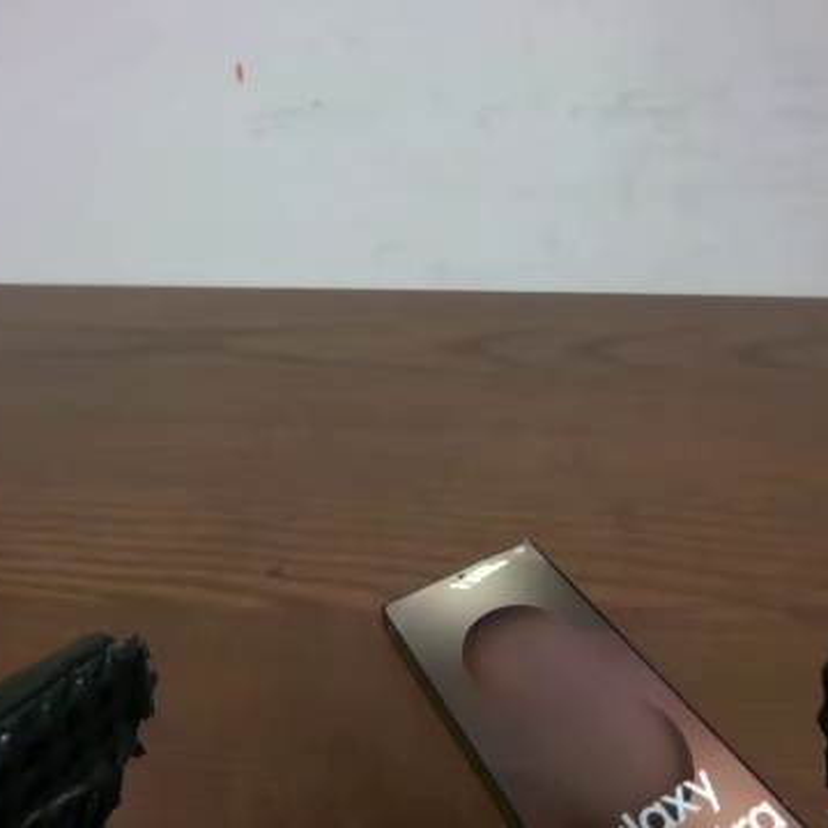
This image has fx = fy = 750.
1. Under 110mm from my fingertips to the phone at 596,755? Reply YES or NO.
NO
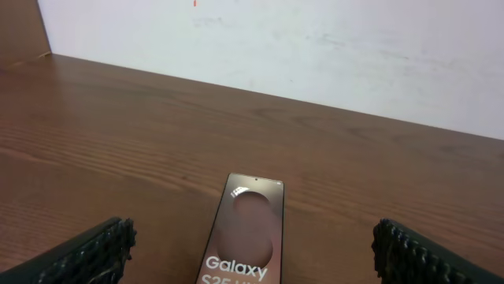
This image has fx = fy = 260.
2. Under 100mm from my fingertips to the phone at 242,256? Reply YES or NO.
NO
